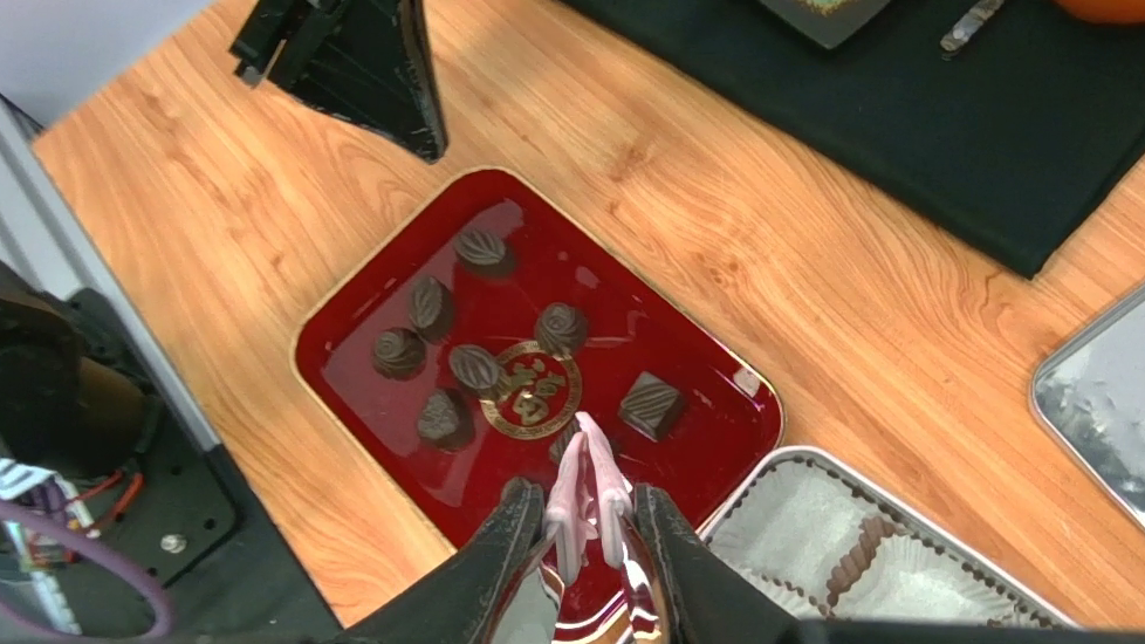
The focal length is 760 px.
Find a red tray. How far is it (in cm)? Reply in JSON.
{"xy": [648, 337], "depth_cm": 40.2}
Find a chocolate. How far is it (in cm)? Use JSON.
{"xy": [653, 402], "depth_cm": 38.6}
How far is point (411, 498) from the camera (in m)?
0.400
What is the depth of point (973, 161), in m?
0.392
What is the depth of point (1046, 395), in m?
0.360
